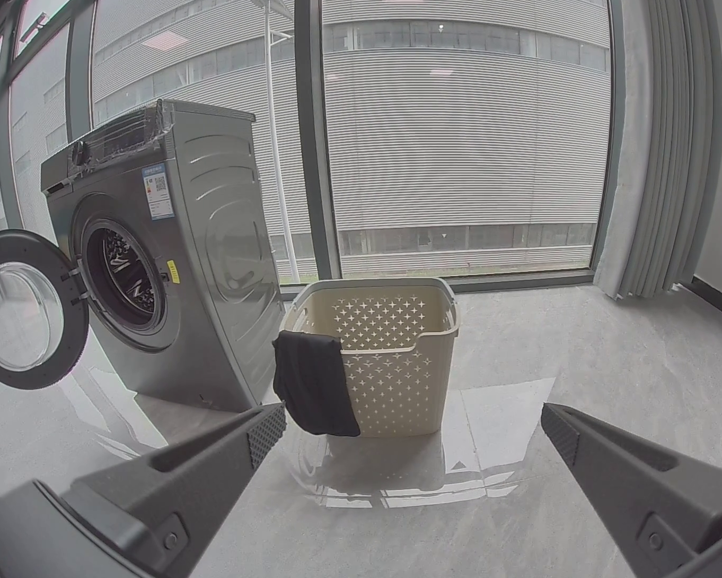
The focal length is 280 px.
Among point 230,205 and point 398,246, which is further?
point 398,246

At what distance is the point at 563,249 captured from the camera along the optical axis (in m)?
1.23

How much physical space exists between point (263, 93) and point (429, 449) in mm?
1431

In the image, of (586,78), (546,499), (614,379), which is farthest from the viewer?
(586,78)

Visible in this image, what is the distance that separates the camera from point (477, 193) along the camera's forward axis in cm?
114.5

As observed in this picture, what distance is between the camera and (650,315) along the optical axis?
85.8cm

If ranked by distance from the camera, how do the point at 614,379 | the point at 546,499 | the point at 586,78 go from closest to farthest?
the point at 546,499, the point at 614,379, the point at 586,78

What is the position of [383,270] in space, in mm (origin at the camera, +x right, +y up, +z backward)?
(112, 90, -1379)

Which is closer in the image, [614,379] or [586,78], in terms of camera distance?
[614,379]

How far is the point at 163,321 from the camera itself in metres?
0.66

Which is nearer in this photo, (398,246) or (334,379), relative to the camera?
(334,379)

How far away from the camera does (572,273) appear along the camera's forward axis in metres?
1.23

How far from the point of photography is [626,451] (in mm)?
48

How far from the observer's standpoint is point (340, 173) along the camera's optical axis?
117.0cm

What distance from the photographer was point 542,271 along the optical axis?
127.8 cm

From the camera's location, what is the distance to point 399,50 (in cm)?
88.6

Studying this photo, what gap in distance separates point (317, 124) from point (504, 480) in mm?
1297

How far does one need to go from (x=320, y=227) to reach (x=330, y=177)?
0.24m

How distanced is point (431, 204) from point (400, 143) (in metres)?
0.31

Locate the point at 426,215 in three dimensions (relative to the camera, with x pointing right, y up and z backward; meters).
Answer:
(0.299, 0.339, -1.222)

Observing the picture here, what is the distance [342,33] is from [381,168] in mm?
617

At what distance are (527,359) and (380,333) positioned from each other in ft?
1.73

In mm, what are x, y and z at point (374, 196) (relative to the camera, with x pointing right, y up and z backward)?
(55, 416, -1204)
